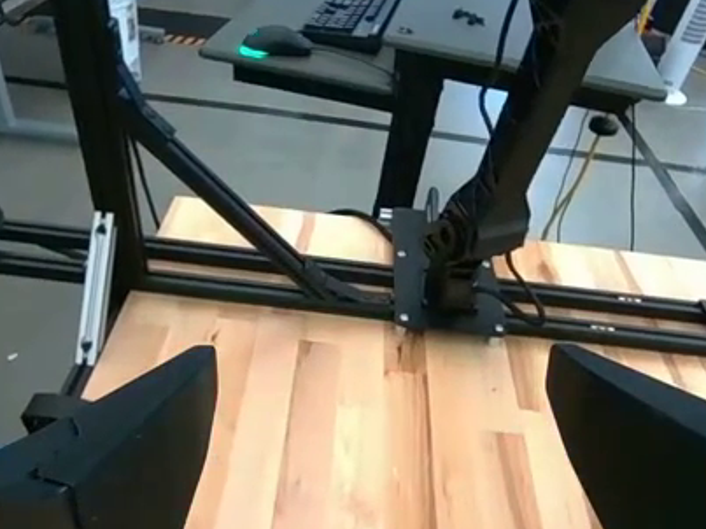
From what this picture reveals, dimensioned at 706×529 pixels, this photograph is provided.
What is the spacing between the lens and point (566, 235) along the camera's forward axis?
2269 mm

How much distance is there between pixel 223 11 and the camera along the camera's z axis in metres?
3.725

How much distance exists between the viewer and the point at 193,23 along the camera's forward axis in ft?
11.486

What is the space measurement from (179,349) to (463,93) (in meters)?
2.865

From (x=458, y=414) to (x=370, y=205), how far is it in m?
1.717

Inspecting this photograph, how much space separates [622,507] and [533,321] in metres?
0.597

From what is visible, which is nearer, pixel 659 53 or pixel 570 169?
pixel 570 169

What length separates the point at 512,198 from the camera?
0.527 metres

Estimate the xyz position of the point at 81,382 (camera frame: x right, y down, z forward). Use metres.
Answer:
(-0.262, 0.114, 0.535)

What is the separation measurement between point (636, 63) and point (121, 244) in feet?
2.860

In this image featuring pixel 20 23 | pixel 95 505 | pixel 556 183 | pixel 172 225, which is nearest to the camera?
pixel 95 505

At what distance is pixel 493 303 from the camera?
25.64 inches

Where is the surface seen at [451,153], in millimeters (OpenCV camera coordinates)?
(452, -514, 2635)

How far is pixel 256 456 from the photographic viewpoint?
0.505 m

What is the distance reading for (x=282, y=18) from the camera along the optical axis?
3.572ft

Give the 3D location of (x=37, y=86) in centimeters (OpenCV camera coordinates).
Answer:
(-150.8, -85.0, 264.4)

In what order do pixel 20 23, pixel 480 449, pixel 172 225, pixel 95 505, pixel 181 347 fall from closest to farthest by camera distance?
pixel 95 505 < pixel 480 449 < pixel 181 347 < pixel 172 225 < pixel 20 23

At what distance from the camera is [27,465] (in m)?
0.060

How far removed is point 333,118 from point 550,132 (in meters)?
2.392

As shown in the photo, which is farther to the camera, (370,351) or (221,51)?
(221,51)

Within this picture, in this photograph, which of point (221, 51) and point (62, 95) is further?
point (62, 95)

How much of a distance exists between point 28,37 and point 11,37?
0.289ft

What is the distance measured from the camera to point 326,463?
1.671 ft
